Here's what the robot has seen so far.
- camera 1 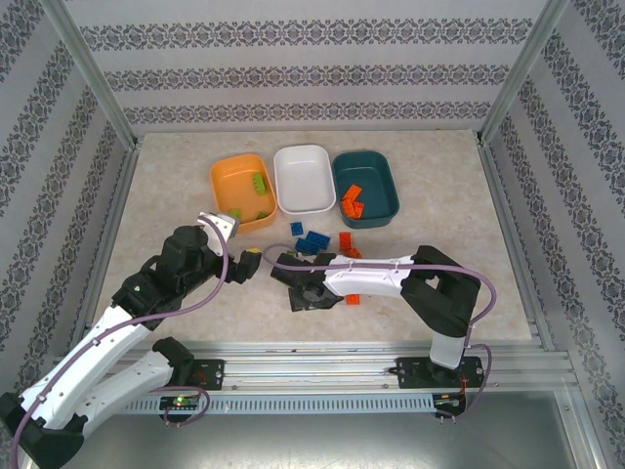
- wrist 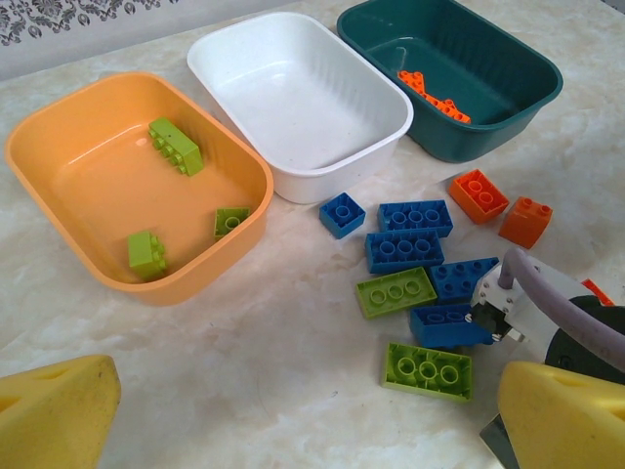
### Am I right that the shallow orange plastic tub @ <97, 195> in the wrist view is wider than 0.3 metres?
no

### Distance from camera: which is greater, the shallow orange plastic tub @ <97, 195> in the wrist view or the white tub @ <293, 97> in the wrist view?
white tub

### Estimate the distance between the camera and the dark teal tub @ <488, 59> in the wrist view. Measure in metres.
0.46

